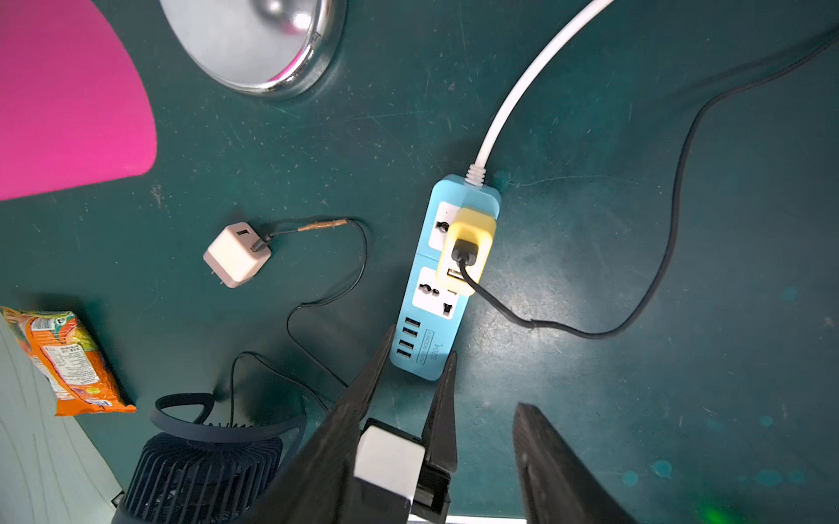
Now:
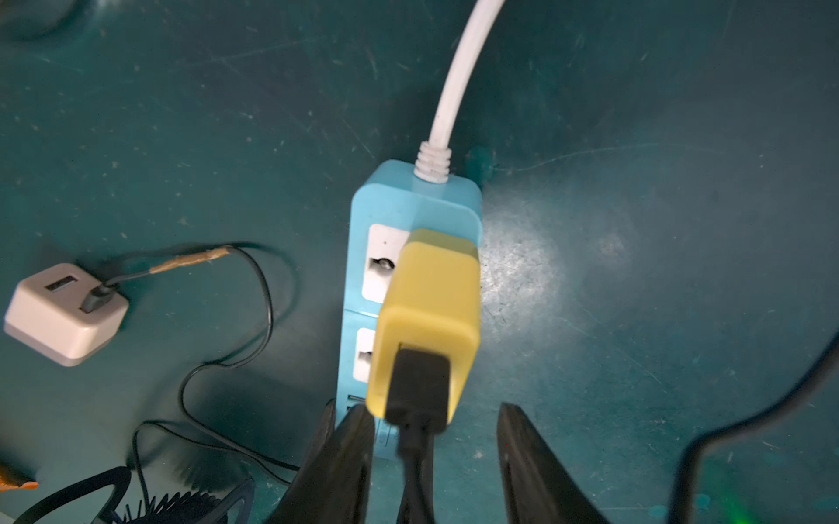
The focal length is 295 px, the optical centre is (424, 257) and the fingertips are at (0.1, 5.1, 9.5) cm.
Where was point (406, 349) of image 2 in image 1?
[460, 239]
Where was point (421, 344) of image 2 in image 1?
[466, 238]
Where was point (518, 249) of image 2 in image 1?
[520, 234]
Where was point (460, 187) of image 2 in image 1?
[489, 189]
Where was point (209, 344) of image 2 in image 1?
[311, 289]
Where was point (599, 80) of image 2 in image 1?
[566, 140]
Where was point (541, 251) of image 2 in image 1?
[534, 236]
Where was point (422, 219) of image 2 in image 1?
[468, 200]
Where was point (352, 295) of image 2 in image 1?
[422, 244]
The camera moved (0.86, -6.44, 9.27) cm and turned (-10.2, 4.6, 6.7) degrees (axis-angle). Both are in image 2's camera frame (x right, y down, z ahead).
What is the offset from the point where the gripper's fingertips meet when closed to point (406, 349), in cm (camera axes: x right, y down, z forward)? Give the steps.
Match in image 1: (460, 239)
Lens distortion: small
Corrected for the turn = (460, 239) rotated by (10.2, -4.6, -6.7) degrees = (431, 183)
Parallax in y = 183 - 349 = -166 px
Pixels from centre = 183 - 257 = -74 px
Depth = (focal length * move down - pixels from centre * move ahead) / parallax = (295 * (-6.44) - (-74) * 9.27) / (-166) = (-1899.8 - (-685.98)) / (-166) = -1213.82 / (-166) = 7.3 cm
Right of the camera: about -0.5 cm
Down from the camera: about 2.1 cm
Offset = (right, down, depth) - fingertips = (-0.5, 2.1, 7.3) - (0.1, 5.1, 9.5) = (-0.6, -3.0, -2.2) cm
Between the fingers? no
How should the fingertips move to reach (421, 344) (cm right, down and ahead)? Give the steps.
Match in image 1: (466, 238)
Lens distortion: small
Corrected for the turn = (466, 238) rotated by (10.2, -4.6, -6.7) degrees = (437, 181)
Parallax in y = 181 - 344 = -163 px
Pixels from centre = 181 - 257 = -76 px
Depth = (focal length * move down - pixels from centre * move ahead) / parallax = (295 * (-6.44) - (-76) * 9.27) / (-163) = (-1899.8 - (-704.52)) / (-163) = -1195.28 / (-163) = 7.3 cm
Right of the camera: about -0.1 cm
Down from the camera: about 2.0 cm
Offset = (right, down, depth) - fingertips = (-0.1, 2.0, 7.3) - (0.1, 5.1, 9.5) = (-0.2, -3.1, -2.2) cm
Between the fingers? no
